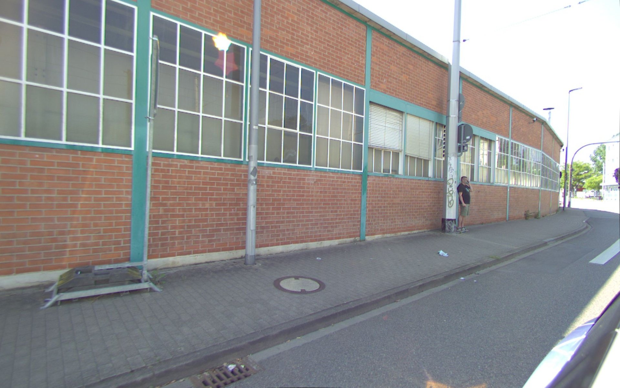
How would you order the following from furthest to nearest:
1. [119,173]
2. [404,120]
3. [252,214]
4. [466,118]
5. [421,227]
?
[466,118]
[421,227]
[404,120]
[252,214]
[119,173]

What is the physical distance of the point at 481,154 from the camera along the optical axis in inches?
493

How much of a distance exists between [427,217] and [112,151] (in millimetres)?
8401

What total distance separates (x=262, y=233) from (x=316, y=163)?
2097 mm

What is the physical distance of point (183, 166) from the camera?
5.01m

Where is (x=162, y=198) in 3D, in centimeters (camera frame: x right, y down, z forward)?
(-216, 11, 484)

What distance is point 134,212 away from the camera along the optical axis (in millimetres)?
4562

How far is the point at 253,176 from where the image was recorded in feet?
17.5

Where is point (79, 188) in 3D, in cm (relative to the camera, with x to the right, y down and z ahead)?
(-294, -2, 418)

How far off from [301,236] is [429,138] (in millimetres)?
5653

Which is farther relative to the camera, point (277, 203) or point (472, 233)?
point (472, 233)

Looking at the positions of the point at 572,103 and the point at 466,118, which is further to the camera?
the point at 572,103

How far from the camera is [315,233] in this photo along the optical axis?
685 centimetres

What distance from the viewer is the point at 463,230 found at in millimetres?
9845

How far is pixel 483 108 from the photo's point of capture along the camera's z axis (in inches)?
482

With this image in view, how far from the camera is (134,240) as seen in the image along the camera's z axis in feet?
15.0

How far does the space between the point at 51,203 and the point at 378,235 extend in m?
6.61

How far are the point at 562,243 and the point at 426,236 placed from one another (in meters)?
4.26

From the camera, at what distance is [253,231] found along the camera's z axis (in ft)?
19.1

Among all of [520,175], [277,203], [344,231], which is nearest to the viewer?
[277,203]

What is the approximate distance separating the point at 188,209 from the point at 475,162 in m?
11.0

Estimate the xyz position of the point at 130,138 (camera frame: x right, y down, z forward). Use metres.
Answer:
(-2.49, -0.71, 4.54)

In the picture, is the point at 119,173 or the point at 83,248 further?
the point at 119,173
